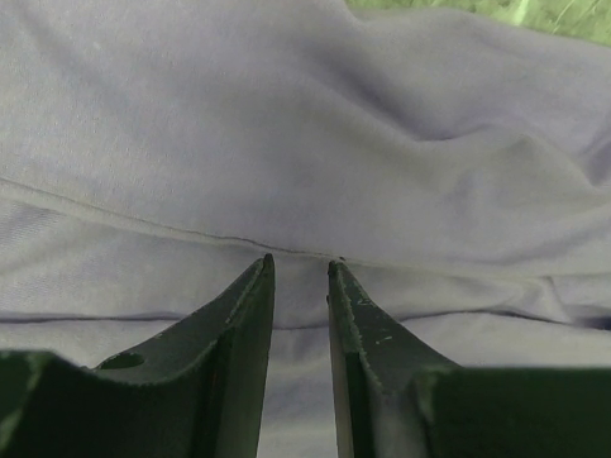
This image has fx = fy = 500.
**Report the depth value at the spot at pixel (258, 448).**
Looks like 19.4 centimeters.

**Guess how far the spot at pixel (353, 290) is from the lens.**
Around 11.9 centimeters.

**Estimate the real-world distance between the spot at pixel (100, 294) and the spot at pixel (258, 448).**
About 8.7 centimeters, straight-line.

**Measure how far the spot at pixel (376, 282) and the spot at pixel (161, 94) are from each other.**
Best guess: 9.9 centimeters.

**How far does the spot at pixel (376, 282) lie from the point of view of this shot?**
18.5 centimeters from the camera.

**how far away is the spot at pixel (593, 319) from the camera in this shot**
That's 21.9 centimeters.

